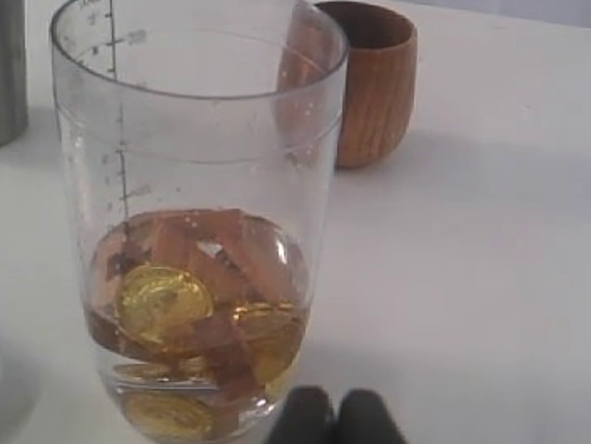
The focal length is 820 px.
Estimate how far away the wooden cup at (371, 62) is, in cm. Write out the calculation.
Actual size ≈ 9.0 cm
Endpoints: (364, 3), (384, 159)
Size in pixels = √((384 - 364)² + (159 - 3)²) = 157 px
Depth = focal length · actual size / size in pixels = 820 · 9.0 / 157 = 47.0 cm
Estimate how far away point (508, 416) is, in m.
0.342
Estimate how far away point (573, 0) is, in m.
0.753
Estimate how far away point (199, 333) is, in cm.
26.4
